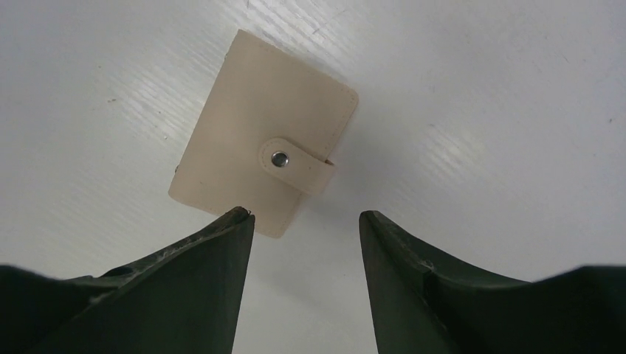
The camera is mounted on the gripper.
* **the surface at column 276, row 341 depth (from camera):** 24.8 centimetres
* **distance camera to the surface at column 609, row 155:** 21.0 centimetres
* **larger camera distance the surface at column 465, row 229 or the surface at column 229, row 100:** the surface at column 465, row 229
* **the surface at column 590, row 83 z distance from camera:** 19.5 centimetres
* **the surface at column 66, row 272 z distance from camera:** 22.1 centimetres
* **the surface at column 528, row 228 camera distance:** 22.5 centimetres
* **point-to-point distance the surface at column 66, row 272–the surface at column 609, row 155:** 38.0 centimetres
